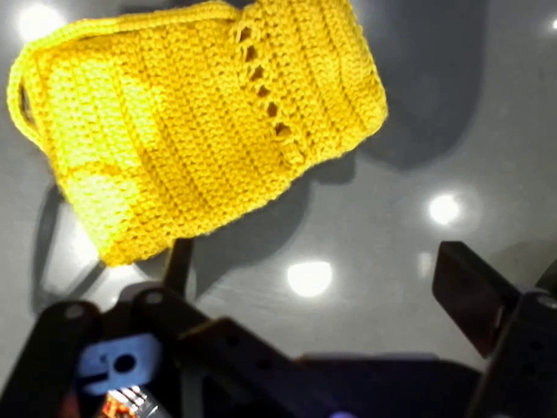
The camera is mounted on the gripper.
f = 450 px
**Question:** From the camera, how far is the yellow knitted mitt near 185,112, in inches? Leave out the unit.
**Answer:** 13.5

**Question:** Which is nearer to us in this shot, the spot at 192,389 or the spot at 63,248?
**Answer:** spot at 192,389

**Question:** i need the depth for the spot at 146,93
(Unit: inches) Leave out the unit.
**Answer:** 13.1

**Question:** For this image, determine the depth of the spot at 37,278. (Unit: inches) Leave out the unit.
**Answer:** 13.5

**Question:** distance from camera to the spot at 238,338, in inches? Leave out the unit.
**Answer:** 3.6

**Question:** Let me know the depth of the spot at 172,88. (Unit: inches) Leave out the unit.
**Answer:** 13.3

**Question:** distance camera the spot at 30,354
(Unit: inches) Leave out the unit.
**Answer:** 3.4

**Question:** Roughly how far is the spot at 146,93 from the yellow knitted mitt near 185,112 in the actual scene, in inches? Leave out the unit.
**Answer:** 1.3

